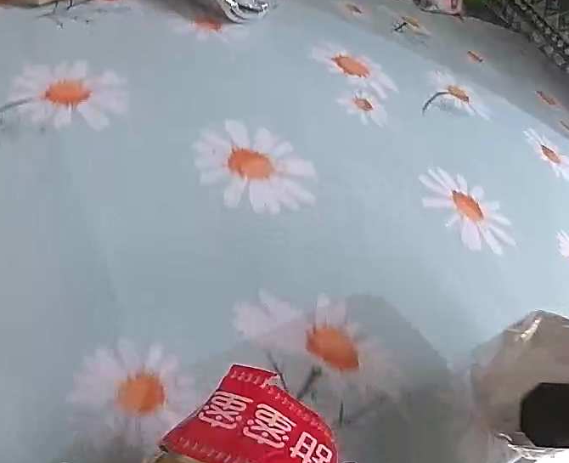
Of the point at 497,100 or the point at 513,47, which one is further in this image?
the point at 513,47

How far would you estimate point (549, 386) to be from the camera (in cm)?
13.1

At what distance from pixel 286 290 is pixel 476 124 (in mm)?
258

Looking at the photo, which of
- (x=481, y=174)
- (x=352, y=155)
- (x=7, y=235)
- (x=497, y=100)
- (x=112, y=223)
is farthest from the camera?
(x=497, y=100)

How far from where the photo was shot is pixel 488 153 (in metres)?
0.36

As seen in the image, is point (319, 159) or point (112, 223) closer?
point (112, 223)

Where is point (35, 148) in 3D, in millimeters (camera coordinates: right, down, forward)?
(-106, -40, 209)

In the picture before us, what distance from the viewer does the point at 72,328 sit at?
160 millimetres

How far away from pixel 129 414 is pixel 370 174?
0.18 metres

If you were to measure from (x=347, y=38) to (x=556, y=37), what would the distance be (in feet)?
1.51

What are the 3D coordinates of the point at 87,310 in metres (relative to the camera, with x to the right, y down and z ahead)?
(-0.066, 0.025, 0.167)

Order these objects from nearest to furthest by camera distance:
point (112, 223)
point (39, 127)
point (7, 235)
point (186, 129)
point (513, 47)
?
point (7, 235)
point (112, 223)
point (39, 127)
point (186, 129)
point (513, 47)

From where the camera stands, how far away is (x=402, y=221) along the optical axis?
0.26m

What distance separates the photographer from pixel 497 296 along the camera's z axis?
0.832ft

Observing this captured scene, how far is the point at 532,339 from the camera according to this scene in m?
0.14

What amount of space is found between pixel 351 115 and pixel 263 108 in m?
0.06

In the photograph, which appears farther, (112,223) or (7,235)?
(112,223)

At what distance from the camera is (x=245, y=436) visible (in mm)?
106

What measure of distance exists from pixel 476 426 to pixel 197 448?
0.14m

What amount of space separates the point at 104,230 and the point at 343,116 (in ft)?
0.56

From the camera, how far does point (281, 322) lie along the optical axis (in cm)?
19.2

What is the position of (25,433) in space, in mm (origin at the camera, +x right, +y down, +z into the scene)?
(-75, 57, 131)

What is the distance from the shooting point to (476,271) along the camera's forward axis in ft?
0.85
